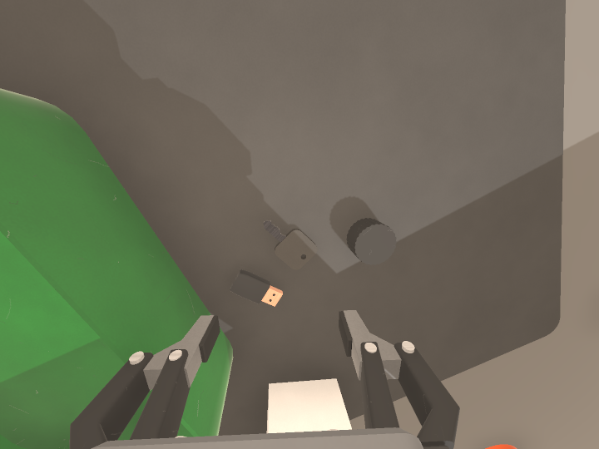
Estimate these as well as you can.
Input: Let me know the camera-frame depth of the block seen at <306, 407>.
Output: The block seen at <306, 407> is at a depth of 17.1 centimetres.
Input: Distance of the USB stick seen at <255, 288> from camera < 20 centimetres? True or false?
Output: True
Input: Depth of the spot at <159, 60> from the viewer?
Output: The distance between the lens and the spot at <159, 60> is 11.5 centimetres.
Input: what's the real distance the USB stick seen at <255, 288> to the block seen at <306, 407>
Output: Going straight from the USB stick seen at <255, 288> to the block seen at <306, 407> covers 10.9 centimetres.
